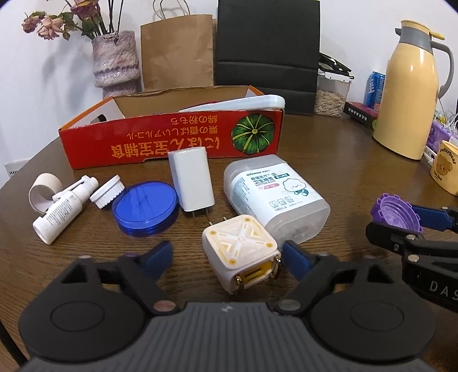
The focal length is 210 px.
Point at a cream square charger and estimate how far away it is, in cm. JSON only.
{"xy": [242, 253], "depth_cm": 12.9}
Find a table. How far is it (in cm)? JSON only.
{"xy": [329, 171], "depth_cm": 28.1}
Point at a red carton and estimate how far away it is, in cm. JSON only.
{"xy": [171, 134], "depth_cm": 26.5}
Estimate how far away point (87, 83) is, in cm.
53.8
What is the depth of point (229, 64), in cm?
44.6
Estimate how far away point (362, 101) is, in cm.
58.9
